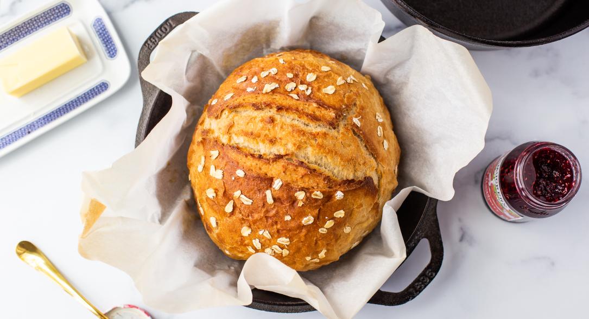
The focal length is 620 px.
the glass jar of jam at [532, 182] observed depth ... 59 centimetres
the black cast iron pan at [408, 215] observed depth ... 59 centimetres
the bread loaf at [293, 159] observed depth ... 52 centimetres
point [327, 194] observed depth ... 52 centimetres
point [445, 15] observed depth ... 64 centimetres
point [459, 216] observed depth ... 65 centimetres
